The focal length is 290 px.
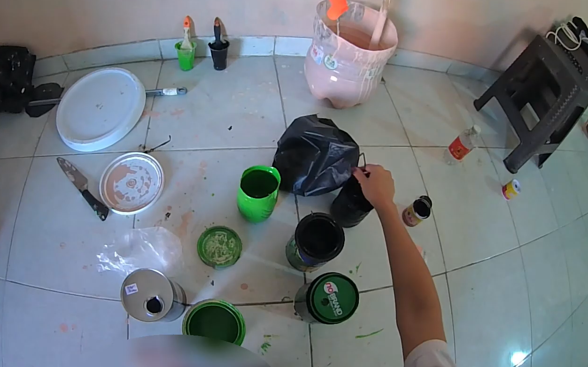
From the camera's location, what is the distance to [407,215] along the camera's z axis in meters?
0.723

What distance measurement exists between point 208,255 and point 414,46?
977mm

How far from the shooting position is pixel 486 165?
898mm

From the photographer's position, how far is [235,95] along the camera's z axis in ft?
2.786

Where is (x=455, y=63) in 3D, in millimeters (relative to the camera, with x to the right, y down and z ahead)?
(729, -495, 1041)

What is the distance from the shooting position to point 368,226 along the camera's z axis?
0.737 meters

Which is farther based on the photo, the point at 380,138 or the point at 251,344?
the point at 380,138

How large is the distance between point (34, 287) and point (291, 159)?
0.735 m

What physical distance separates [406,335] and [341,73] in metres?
0.655

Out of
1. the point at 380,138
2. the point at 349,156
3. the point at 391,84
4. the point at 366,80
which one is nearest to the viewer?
the point at 349,156

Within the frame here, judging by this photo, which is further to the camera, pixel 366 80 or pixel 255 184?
pixel 366 80

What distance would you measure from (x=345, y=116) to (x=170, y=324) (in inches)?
29.64

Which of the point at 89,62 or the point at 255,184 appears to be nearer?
the point at 255,184

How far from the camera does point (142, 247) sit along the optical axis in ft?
1.822

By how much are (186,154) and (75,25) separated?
66.2 centimetres

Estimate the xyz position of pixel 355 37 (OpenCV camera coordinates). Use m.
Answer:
(0.209, -0.452, 0.818)

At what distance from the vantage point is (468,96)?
41.64 inches

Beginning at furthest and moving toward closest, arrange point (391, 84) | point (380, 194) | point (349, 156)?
point (391, 84)
point (349, 156)
point (380, 194)

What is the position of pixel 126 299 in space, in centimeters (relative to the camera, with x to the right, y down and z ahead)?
(-28.6, 21.3, 42.0)

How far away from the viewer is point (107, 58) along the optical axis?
0.811 meters

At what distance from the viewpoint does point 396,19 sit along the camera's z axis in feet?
2.720

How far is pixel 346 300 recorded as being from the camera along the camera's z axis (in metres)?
0.502

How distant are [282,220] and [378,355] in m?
0.410
